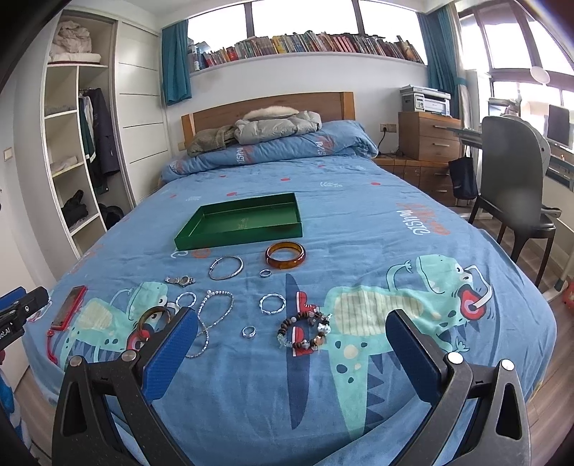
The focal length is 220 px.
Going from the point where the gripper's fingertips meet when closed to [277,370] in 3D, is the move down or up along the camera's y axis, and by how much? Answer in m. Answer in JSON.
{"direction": "down", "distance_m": 0.113}

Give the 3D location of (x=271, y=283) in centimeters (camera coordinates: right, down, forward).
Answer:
(-3.4, 6.4, 36.0)

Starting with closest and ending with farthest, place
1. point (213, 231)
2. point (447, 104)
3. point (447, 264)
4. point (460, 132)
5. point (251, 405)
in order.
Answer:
1. point (251, 405)
2. point (447, 264)
3. point (213, 231)
4. point (460, 132)
5. point (447, 104)

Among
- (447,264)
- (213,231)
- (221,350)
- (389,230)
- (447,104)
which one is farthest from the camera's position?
(447,104)

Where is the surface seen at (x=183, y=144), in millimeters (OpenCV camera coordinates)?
(-1063, -980, 1822)

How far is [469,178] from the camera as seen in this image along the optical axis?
127.2 cm

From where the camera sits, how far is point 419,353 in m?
0.068

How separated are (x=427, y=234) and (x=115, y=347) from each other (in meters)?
0.659

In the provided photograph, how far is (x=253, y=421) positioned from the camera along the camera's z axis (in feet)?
0.597

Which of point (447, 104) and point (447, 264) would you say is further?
point (447, 104)

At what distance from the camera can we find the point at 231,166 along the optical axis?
1.442m

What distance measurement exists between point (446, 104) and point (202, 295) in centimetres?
222.7

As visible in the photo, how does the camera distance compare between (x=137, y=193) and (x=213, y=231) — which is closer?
(x=213, y=231)

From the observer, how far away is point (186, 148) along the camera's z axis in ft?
6.043

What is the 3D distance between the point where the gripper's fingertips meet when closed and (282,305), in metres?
0.196

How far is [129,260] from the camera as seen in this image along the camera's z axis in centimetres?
47.4

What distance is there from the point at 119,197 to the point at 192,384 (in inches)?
69.20

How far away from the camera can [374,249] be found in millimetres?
413

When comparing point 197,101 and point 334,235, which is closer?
point 334,235

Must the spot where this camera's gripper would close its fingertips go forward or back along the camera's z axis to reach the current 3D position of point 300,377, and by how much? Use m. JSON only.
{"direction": "forward", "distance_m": 0.092}

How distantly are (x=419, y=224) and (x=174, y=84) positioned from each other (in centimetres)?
221.8

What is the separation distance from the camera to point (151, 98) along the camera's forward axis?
1378 mm

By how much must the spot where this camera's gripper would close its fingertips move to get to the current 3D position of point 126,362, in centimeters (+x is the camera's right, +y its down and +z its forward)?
(-6.2, 0.7, -7.4)

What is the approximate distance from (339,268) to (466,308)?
0.754 ft

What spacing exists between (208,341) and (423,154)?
1918mm

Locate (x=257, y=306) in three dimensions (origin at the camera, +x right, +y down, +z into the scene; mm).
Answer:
(-52, 93, 321)

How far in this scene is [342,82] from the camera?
1537 mm
